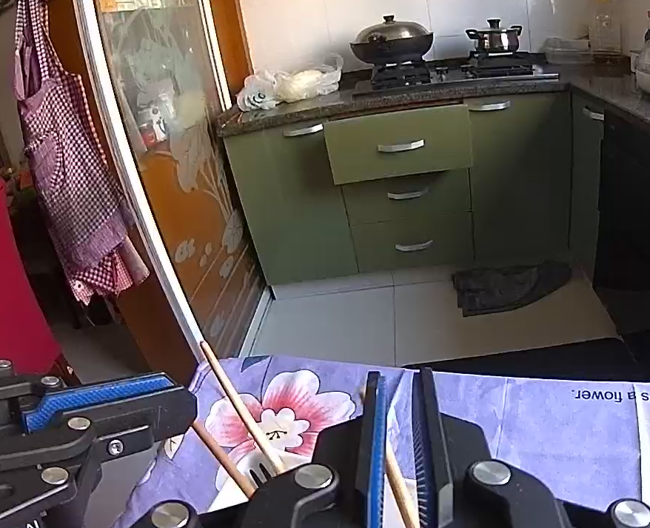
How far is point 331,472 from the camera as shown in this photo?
0.260 ft

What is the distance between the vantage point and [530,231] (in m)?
1.674

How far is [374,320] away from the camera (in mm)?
1770

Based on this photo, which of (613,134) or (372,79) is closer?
(613,134)

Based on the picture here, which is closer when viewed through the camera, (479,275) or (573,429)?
(573,429)

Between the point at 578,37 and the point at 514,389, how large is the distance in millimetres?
2030

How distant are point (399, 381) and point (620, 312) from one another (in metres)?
1.145

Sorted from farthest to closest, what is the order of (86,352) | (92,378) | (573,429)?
(86,352) > (92,378) > (573,429)

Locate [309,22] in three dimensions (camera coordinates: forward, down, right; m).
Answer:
(1.878, -1.097, -0.101)

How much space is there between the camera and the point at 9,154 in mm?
2426

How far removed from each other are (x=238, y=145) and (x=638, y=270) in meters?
1.407

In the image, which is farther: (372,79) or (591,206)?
(372,79)

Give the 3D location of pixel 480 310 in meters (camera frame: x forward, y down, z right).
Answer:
(1.653, 0.177, 0.588)

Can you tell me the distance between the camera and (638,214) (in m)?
1.015

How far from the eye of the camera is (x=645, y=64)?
100.1 centimetres

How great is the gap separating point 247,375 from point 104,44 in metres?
0.998

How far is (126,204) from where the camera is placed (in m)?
1.165

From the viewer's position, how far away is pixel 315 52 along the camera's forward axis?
6.364ft

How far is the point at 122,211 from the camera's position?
1173mm

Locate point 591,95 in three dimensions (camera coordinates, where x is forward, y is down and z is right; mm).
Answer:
(1174, -540, 811)

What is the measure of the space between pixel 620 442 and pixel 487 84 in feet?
4.492

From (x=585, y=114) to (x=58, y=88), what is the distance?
1567mm

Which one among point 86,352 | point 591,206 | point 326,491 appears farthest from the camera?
point 86,352
